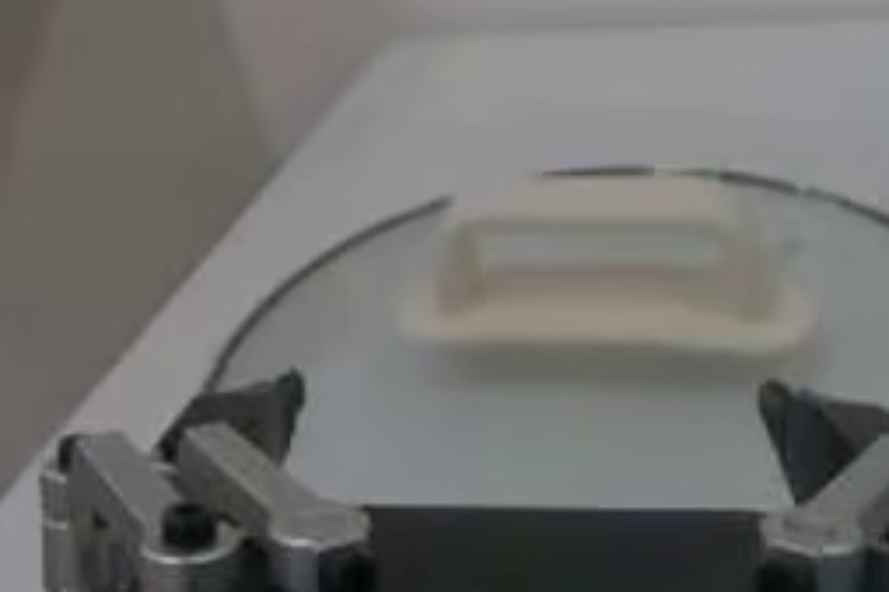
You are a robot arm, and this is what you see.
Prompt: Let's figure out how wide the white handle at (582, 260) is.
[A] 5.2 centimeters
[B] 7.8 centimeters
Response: [A] 5.2 centimeters

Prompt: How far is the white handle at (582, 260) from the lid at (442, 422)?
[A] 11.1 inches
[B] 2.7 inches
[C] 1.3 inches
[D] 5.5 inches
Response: [B] 2.7 inches

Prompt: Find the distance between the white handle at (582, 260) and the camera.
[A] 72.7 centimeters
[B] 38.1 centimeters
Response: [B] 38.1 centimeters

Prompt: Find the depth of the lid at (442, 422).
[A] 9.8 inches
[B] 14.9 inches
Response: [B] 14.9 inches

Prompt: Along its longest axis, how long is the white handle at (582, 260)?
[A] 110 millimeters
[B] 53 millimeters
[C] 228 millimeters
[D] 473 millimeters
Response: [A] 110 millimeters

